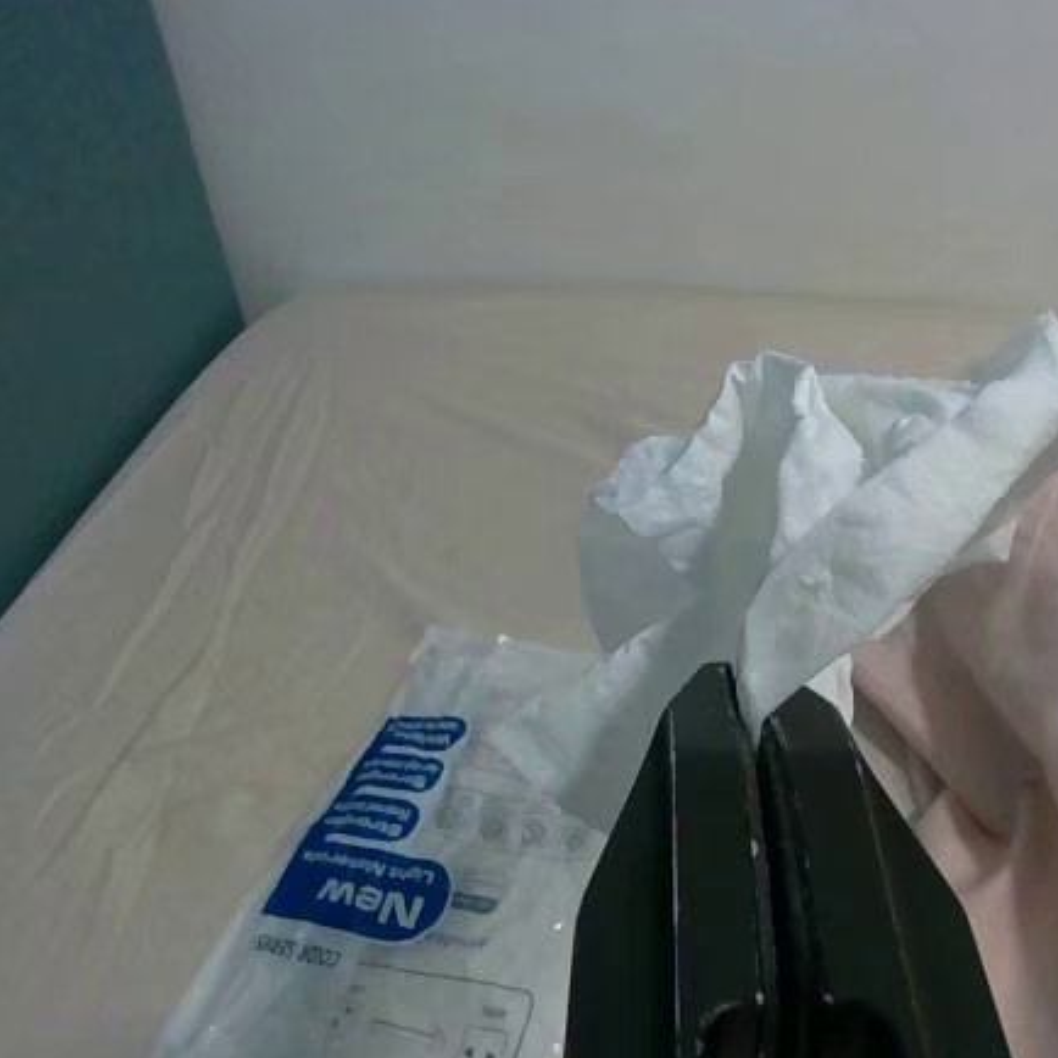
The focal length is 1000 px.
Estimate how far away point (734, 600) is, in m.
0.12
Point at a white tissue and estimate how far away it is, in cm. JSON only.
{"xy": [764, 539], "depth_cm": 11.7}
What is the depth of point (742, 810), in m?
0.08
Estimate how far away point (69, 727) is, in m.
0.55
